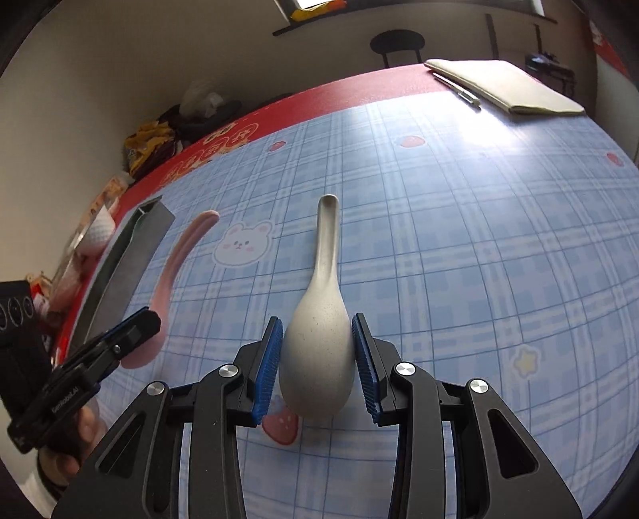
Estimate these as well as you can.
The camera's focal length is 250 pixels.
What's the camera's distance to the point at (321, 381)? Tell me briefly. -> Roughly 9.7 cm from the viewpoint.
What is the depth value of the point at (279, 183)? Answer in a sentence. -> I'd estimate 24.5 cm.
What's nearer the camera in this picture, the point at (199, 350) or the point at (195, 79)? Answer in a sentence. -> The point at (199, 350) sits closer.
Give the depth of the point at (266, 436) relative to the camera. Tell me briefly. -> 11.3 cm from the camera.
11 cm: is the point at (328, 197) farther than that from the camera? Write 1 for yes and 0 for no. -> 1
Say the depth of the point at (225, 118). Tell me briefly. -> 93.0 cm from the camera.
